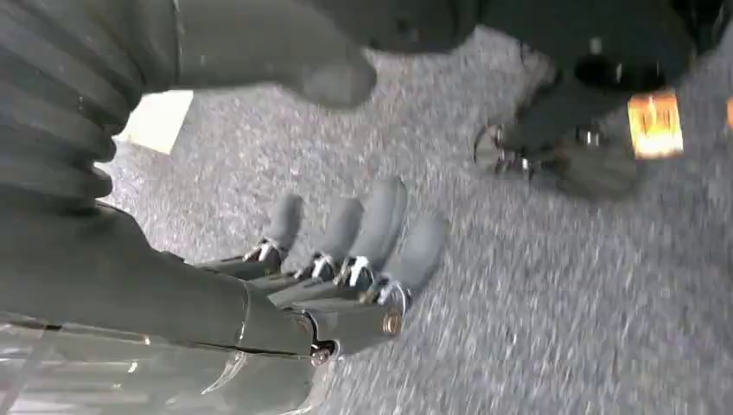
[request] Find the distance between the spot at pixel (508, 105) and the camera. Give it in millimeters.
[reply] Around 625 millimeters.
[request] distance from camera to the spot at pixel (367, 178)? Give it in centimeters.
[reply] Around 74.8 centimeters.
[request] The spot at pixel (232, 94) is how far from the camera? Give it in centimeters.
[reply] Around 102.6 centimeters.
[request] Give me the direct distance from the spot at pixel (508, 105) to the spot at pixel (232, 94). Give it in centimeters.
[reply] Around 74.1 centimeters.
